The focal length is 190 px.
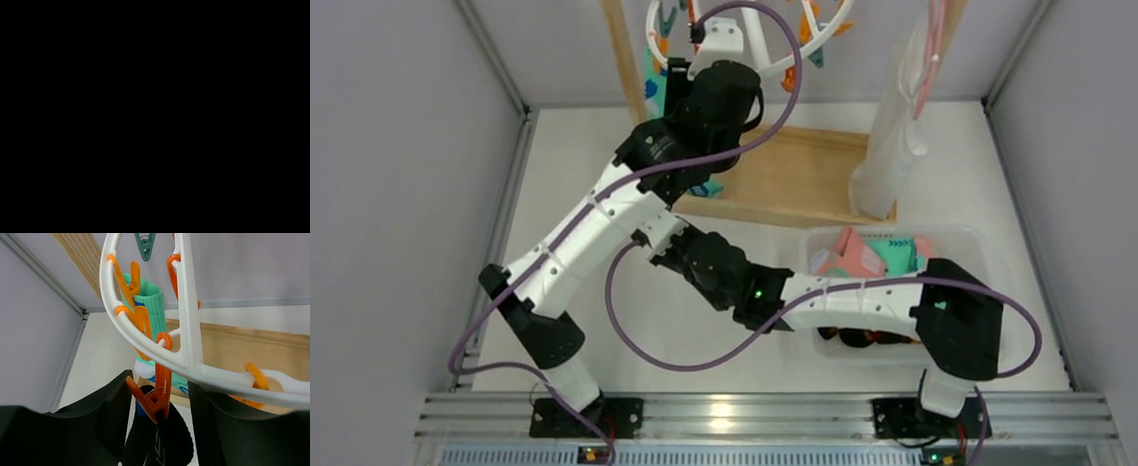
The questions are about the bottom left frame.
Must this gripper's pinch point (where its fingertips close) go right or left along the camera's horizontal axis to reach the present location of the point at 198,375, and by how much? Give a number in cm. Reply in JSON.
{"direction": "right", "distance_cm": 2.1}

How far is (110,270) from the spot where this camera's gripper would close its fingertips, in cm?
10.4

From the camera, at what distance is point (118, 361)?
0.620 metres

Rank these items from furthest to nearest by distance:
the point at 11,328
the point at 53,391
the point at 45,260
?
the point at 53,391, the point at 45,260, the point at 11,328

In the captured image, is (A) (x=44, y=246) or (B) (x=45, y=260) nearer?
(A) (x=44, y=246)

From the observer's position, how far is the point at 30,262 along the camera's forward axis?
0.564 m

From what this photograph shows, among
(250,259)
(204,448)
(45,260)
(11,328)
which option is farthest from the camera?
(45,260)

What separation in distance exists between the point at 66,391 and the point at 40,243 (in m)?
0.446

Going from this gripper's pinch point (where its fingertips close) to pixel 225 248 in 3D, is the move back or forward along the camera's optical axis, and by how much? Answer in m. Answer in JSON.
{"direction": "forward", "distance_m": 0.312}

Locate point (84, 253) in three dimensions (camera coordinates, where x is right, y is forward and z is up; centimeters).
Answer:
(-9.6, 24.8, 12.7)

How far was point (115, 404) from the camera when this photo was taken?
0.303ft

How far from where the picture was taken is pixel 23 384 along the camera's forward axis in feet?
1.864

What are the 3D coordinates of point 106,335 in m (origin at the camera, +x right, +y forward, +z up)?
(-0.186, 0.683, 0.053)

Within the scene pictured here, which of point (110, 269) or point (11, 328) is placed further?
point (11, 328)

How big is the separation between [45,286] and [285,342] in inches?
29.55

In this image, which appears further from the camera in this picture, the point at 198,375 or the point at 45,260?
the point at 45,260

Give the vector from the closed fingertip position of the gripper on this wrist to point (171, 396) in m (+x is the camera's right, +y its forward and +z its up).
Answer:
(0.035, 0.330, -0.100)

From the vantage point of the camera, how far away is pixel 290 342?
0.480 metres

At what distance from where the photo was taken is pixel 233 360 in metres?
0.523

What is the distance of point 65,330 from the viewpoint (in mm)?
724

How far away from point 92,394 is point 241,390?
75 mm

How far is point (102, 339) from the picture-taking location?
0.678m

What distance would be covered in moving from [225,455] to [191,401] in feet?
0.200

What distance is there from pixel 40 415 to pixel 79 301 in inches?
31.03

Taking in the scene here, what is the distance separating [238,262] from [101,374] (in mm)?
516

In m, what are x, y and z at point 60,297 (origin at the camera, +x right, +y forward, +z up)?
(-0.358, 0.691, 0.191)

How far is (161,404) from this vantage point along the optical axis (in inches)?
5.41
